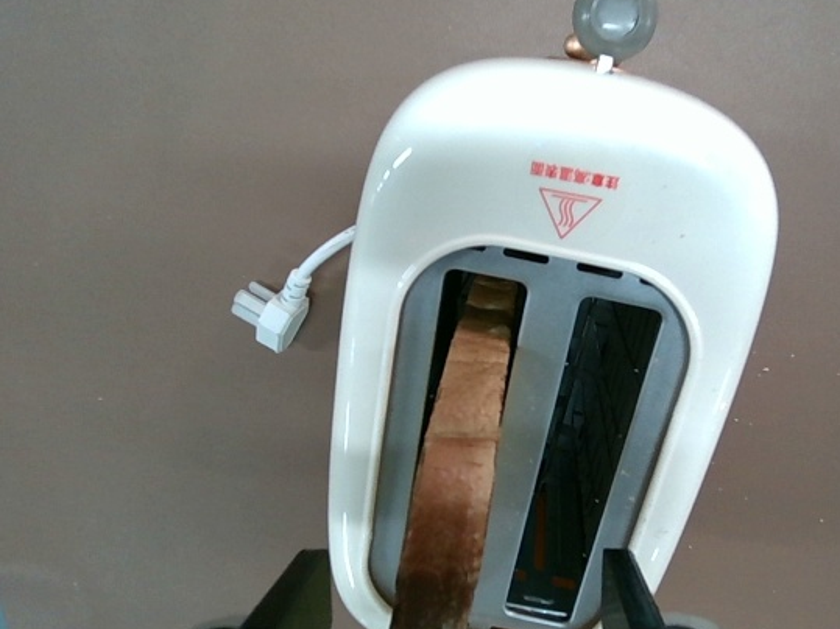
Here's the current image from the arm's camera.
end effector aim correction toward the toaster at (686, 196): 6.0 cm right, 10.2 cm up.
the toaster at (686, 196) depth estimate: 16.2 cm.
